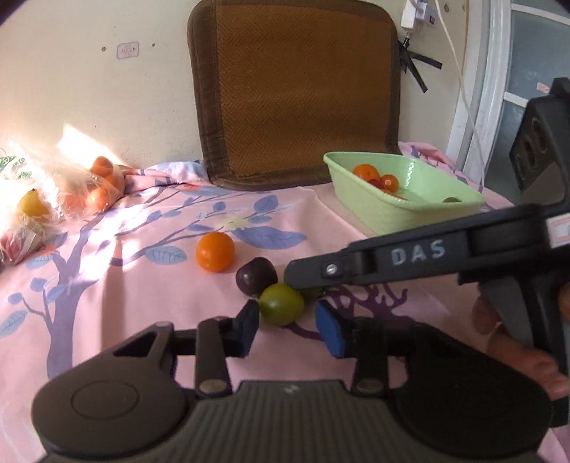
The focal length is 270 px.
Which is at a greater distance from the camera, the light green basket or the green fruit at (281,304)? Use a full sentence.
As for the light green basket and the green fruit at (281,304), the farther away is the light green basket.

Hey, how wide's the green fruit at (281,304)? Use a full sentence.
The real width of the green fruit at (281,304) is roughly 2.6 cm.

